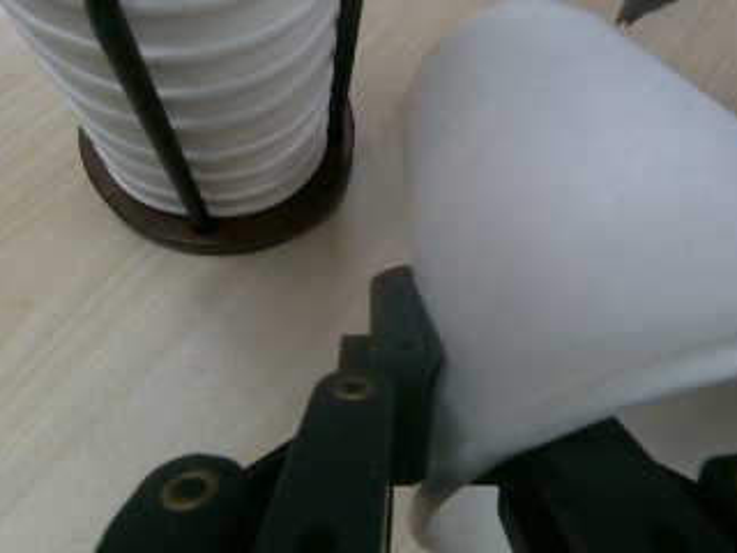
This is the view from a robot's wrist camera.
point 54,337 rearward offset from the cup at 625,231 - 11 cm
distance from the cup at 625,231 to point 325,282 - 14 cm
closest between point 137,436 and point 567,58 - point 567,58
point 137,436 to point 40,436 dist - 3 cm
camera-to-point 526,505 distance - 7 cm
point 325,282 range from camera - 19 cm
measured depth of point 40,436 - 17 cm
